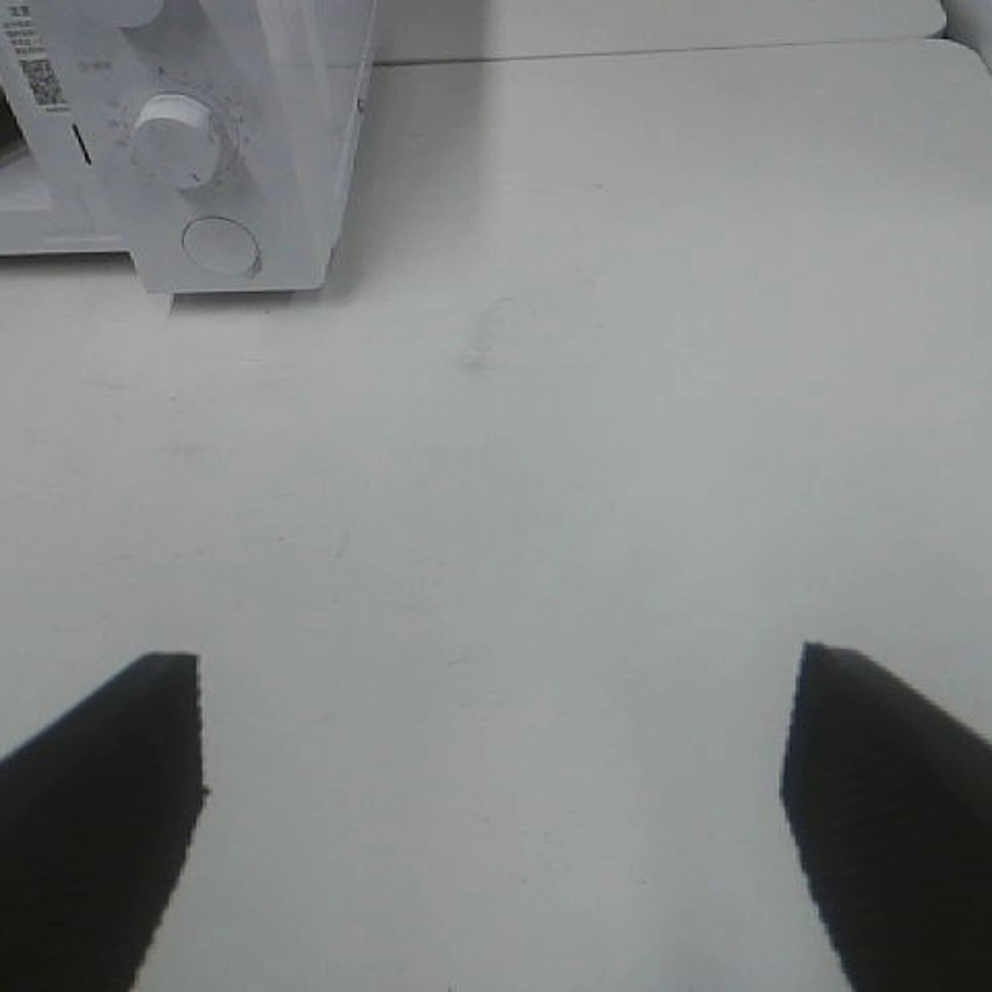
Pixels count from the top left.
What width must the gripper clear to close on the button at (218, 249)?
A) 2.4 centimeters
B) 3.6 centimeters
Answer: B) 3.6 centimeters
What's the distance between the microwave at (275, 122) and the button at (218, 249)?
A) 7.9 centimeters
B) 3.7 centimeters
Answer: A) 7.9 centimeters
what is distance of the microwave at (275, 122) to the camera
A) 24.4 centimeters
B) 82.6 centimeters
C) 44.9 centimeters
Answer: C) 44.9 centimeters
